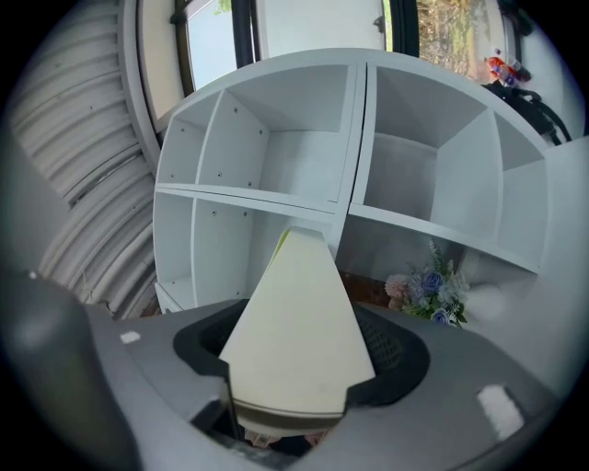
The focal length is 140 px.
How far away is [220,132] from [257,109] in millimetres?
135

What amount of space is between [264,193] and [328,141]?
317 millimetres

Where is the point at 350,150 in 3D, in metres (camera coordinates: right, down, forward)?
(0.071, -0.110, 0.161)

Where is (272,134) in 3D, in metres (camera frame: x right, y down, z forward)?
(-0.083, -0.351, 0.427)

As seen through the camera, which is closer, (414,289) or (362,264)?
(414,289)

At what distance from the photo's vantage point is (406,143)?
0.316 meters

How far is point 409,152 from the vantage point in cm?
33.0

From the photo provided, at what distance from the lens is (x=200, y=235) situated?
298 mm

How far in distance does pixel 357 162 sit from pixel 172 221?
641mm

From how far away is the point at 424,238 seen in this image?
1.725 feet

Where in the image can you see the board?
(299, 323)

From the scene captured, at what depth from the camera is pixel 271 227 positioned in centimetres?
47.4

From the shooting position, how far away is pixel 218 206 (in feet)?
1.088

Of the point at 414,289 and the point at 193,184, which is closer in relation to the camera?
the point at 414,289

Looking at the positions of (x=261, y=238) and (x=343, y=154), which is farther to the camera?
(x=261, y=238)

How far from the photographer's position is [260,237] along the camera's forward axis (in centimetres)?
49.2

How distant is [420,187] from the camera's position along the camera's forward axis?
37.8cm

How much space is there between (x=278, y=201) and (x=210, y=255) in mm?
269
